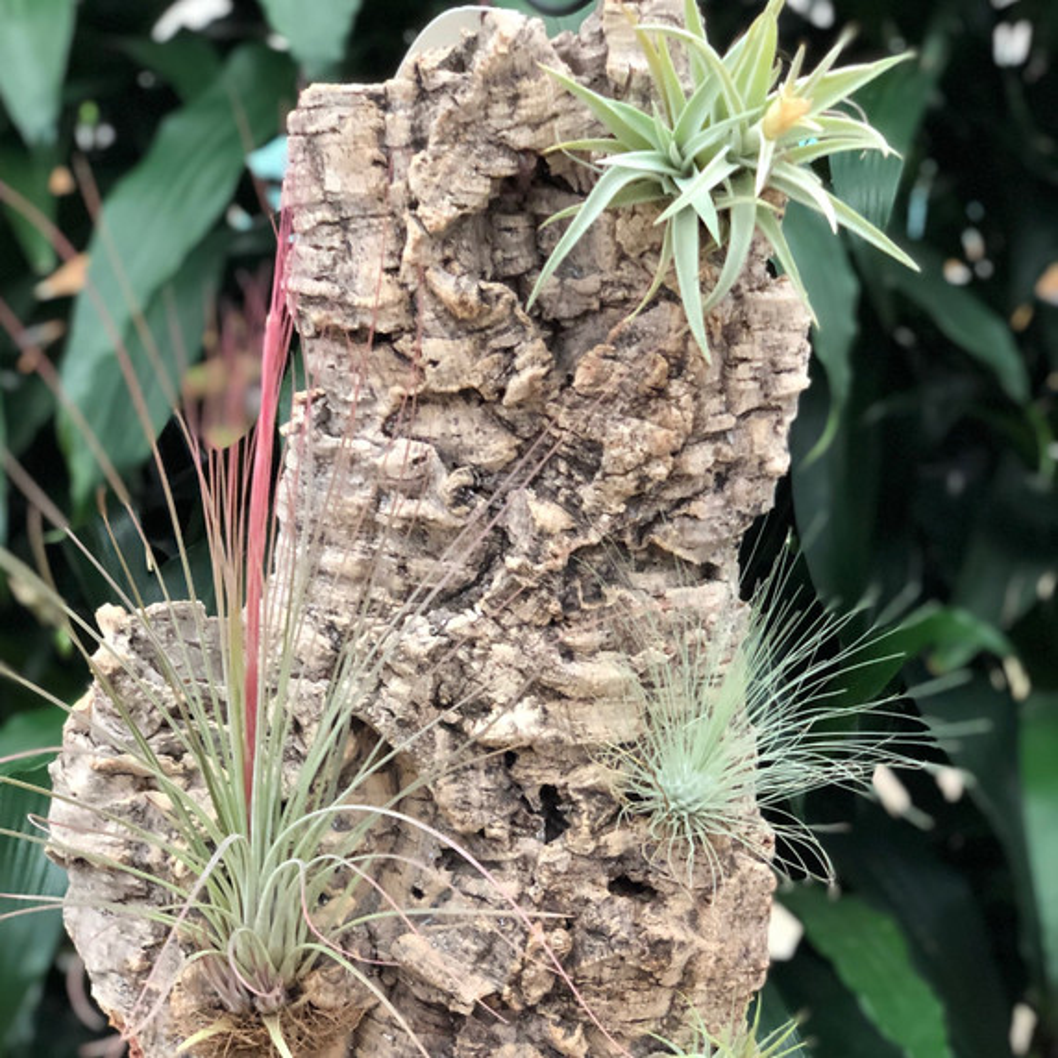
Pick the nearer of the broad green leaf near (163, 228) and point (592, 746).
point (592, 746)
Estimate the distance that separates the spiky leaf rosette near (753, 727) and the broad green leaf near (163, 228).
41.5 centimeters
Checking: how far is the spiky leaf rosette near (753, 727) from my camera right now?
55.0 centimeters
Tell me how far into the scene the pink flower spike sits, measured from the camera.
52.2 centimeters
